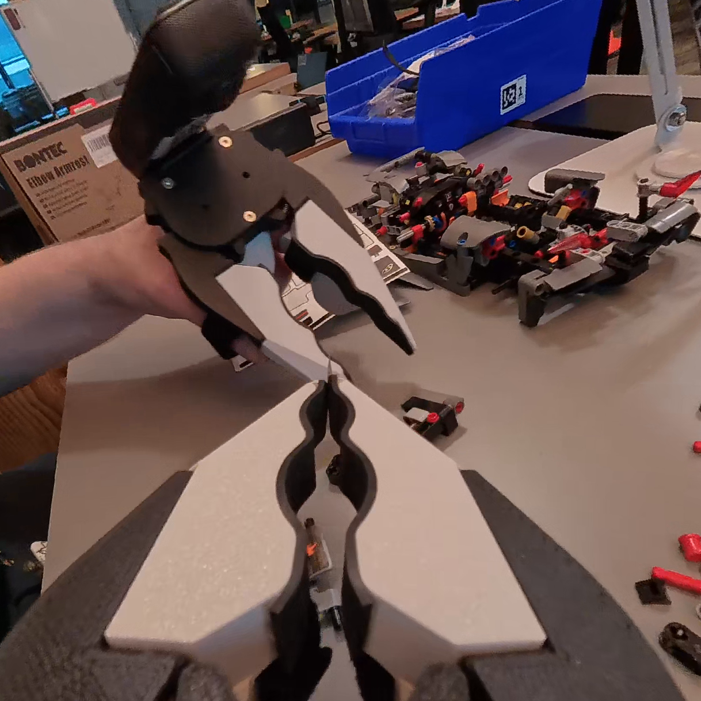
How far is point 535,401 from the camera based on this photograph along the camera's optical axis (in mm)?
254

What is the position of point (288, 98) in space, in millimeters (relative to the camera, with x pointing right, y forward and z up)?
(-176, 1371, 655)

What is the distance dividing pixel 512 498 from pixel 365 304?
13.3cm

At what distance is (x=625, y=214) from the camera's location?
1.172ft

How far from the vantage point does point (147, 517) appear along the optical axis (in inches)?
3.04

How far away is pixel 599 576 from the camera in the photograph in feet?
0.559

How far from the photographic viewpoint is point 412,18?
3.250 meters

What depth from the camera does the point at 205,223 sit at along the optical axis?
0.813ft

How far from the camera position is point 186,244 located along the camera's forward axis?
246 mm

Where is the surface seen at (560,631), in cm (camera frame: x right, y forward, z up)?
(2.9, 6.1, -4.0)

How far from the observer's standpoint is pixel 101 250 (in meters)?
0.296

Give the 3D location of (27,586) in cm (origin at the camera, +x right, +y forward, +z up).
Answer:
(-21.6, 27.5, -15.7)

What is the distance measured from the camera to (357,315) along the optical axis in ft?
1.226
